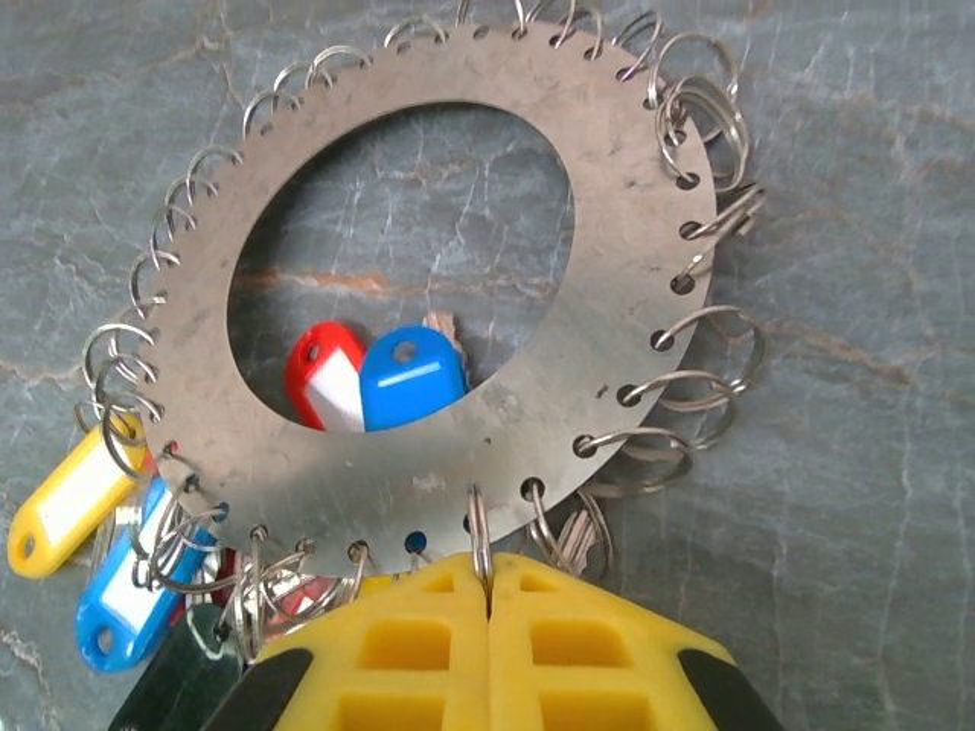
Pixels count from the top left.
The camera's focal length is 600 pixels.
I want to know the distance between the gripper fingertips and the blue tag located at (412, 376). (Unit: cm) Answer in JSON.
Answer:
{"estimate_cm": 4.6}
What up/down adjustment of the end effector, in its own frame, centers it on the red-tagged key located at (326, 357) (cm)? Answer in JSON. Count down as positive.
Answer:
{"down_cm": -1.3}
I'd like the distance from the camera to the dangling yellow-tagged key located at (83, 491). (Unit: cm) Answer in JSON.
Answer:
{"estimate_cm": 15.0}
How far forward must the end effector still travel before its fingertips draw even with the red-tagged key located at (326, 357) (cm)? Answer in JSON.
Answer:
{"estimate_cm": 5.5}
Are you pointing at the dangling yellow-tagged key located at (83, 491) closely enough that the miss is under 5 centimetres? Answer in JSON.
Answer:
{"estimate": false}
